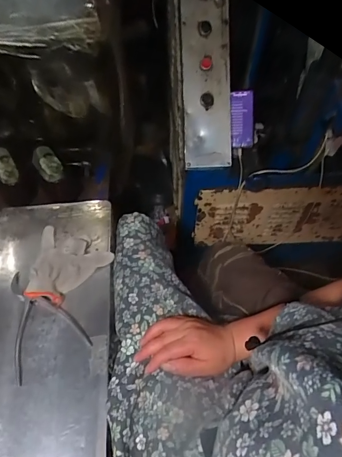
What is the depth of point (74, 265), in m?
0.629
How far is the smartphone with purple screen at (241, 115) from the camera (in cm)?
104.8
